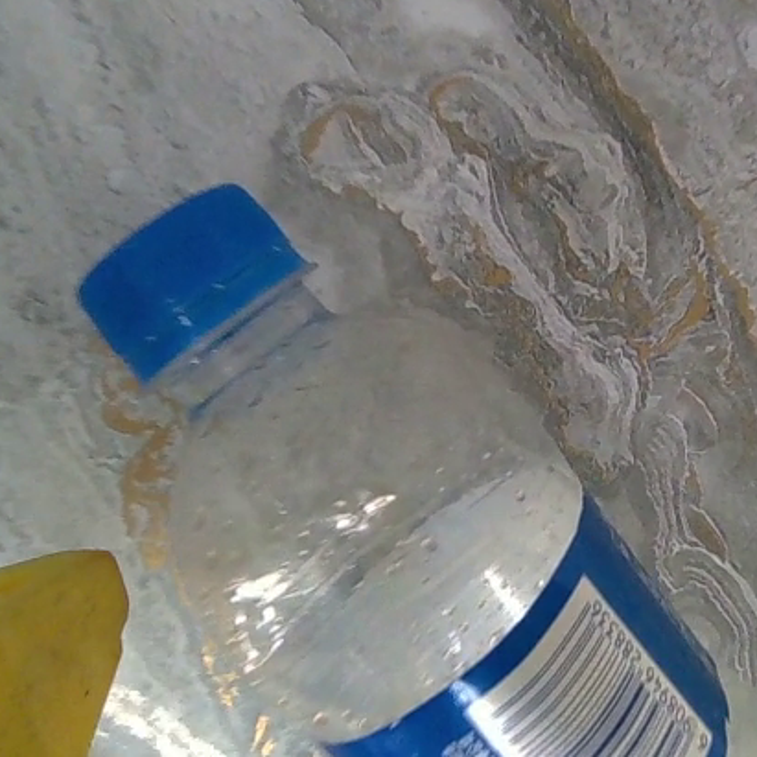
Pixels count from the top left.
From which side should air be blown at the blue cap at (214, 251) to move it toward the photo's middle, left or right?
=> Left
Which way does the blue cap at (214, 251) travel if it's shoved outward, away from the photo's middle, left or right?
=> Left
